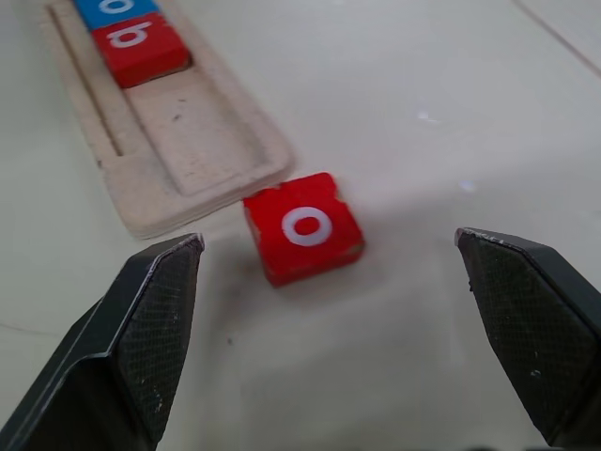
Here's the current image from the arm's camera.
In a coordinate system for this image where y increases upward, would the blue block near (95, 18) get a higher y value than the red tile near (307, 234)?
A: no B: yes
B
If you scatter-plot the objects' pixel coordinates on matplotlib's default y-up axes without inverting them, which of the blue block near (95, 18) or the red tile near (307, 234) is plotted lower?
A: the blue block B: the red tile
A
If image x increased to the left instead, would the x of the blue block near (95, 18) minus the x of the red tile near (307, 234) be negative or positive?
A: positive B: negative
A
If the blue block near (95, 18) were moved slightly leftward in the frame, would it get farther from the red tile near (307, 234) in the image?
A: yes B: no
A
